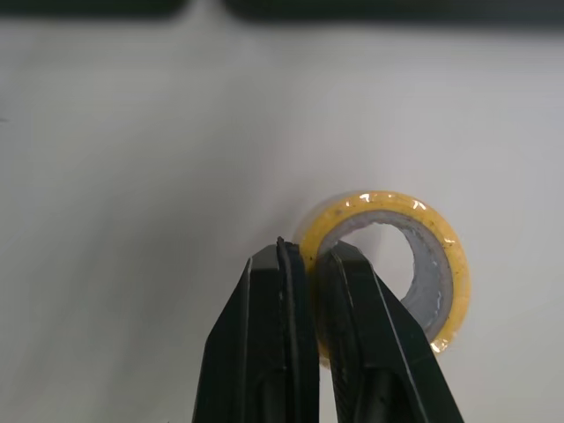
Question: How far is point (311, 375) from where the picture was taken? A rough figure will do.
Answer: Approx. 0.06 m

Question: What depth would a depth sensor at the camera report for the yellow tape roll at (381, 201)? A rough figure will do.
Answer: Approx. 0.09 m

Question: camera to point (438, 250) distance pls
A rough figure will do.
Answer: Approx. 0.09 m

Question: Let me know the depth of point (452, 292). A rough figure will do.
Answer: Approx. 0.09 m

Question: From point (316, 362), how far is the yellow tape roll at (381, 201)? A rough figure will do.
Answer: Approx. 0.05 m

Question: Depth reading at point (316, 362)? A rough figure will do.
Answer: Approx. 0.06 m

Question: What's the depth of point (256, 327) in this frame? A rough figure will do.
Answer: Approx. 0.06 m

